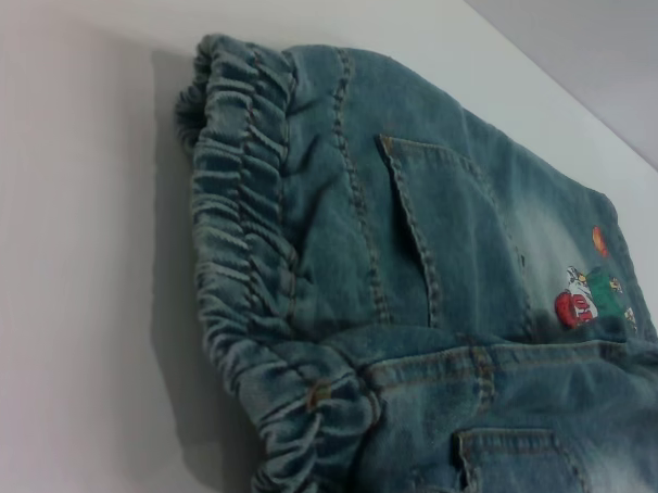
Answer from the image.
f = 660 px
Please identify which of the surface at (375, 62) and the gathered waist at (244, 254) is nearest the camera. gathered waist at (244, 254)
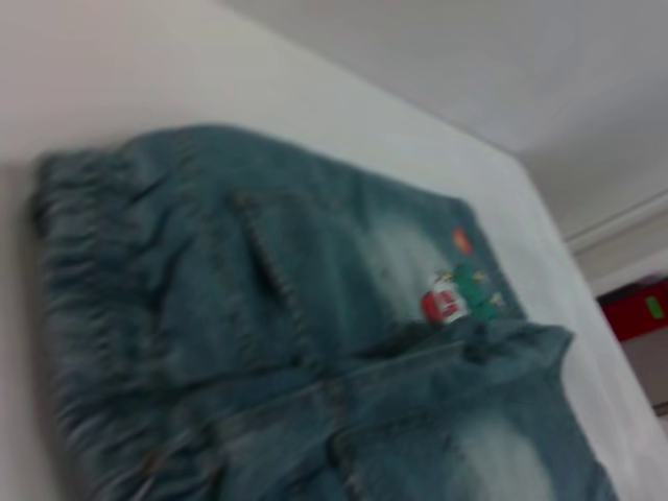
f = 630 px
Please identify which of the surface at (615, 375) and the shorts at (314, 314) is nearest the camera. shorts at (314, 314)
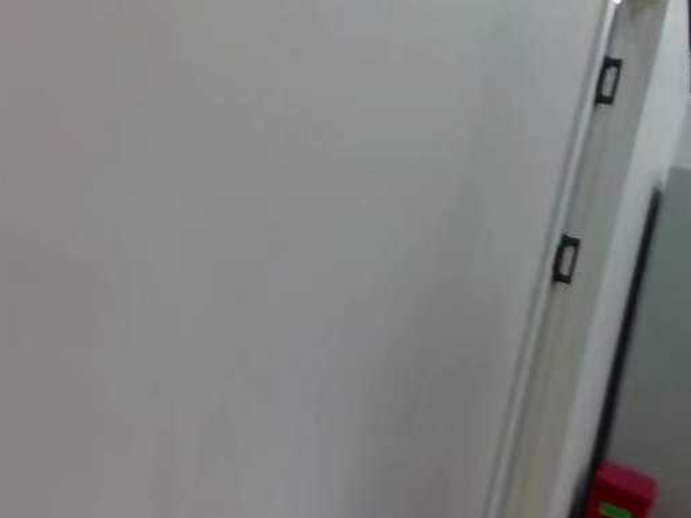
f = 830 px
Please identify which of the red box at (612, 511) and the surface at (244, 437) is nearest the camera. surface at (244, 437)
